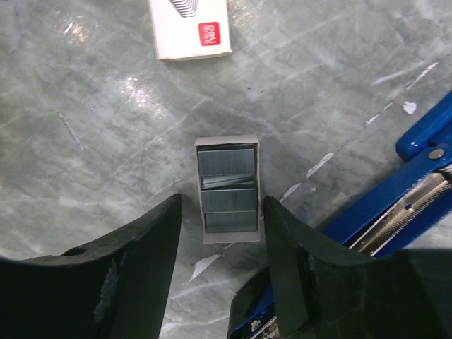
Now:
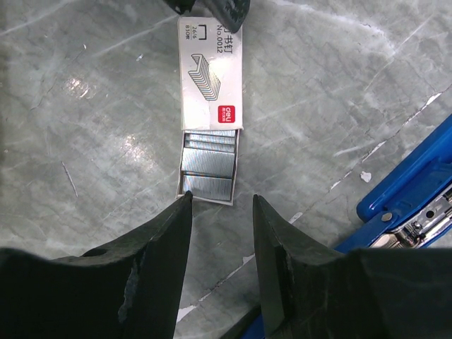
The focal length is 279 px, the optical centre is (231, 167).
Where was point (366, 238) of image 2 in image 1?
[410, 179]
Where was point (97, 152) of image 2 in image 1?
[96, 99]
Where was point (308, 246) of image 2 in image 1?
on the gripper
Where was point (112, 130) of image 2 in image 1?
[109, 71]
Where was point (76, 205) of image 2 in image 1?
[83, 160]
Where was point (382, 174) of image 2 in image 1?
[430, 104]
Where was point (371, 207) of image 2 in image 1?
[414, 144]
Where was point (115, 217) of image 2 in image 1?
[126, 170]
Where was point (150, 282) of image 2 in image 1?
on the gripper
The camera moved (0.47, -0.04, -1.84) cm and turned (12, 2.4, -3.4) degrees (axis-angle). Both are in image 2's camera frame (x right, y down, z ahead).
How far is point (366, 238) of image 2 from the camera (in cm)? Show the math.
In image 1: (410, 179)
Lens distortion: small
Without the rotation = (410, 179) rotated by (-12, -2.4, 3.4) degrees = (397, 248)
Shift in x = 397 − 366 = 31 px
Pixels from centre = 397 − 231 = 166 px
Depth = (focal length × move right − pixels from centre × move ahead) ÷ shift = (279 × 0.47 − 166 × (-1.84)) ÷ 31 = (131.13 − (-305.44)) ÷ 31 = 436.57 ÷ 31 = 14.1 cm
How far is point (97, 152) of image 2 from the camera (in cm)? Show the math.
In image 1: (96, 99)
Lens distortion: small
Without the rotation = (96, 99) rotated by (-12, -2.4, 3.4) degrees = (88, 150)
Shift in x = 88 − 97 = -9 px, too small to triangulate
Depth ≈ 15.5 cm
